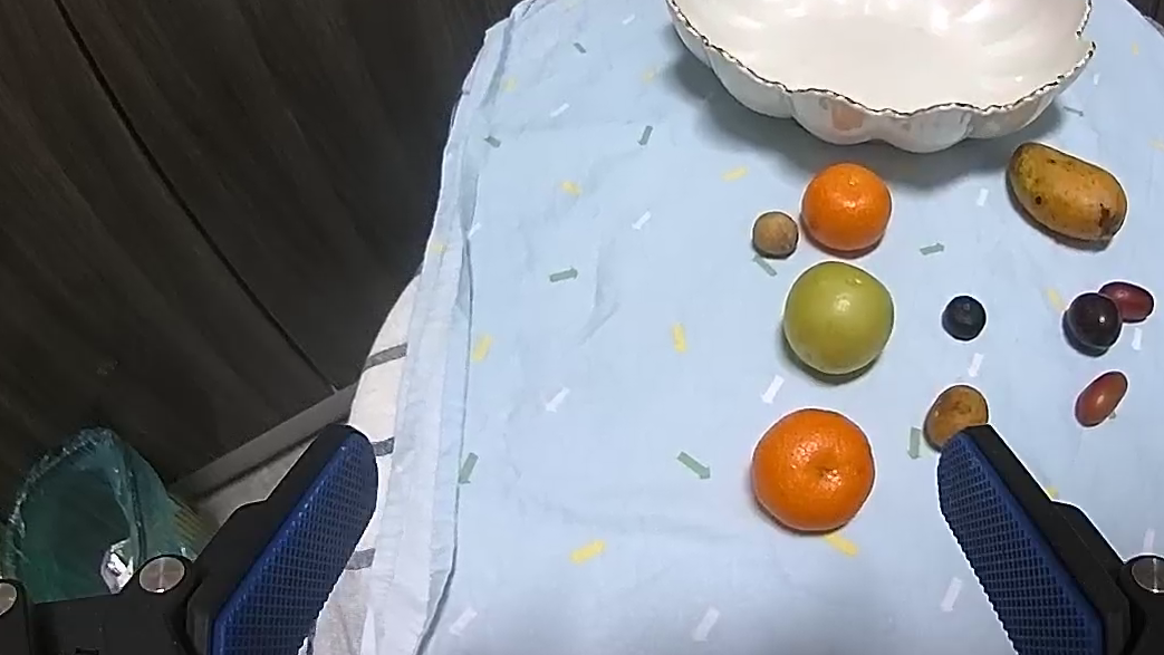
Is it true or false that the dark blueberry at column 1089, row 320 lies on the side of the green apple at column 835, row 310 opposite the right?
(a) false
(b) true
(a) false

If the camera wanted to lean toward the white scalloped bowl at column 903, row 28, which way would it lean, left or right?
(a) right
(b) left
(a) right

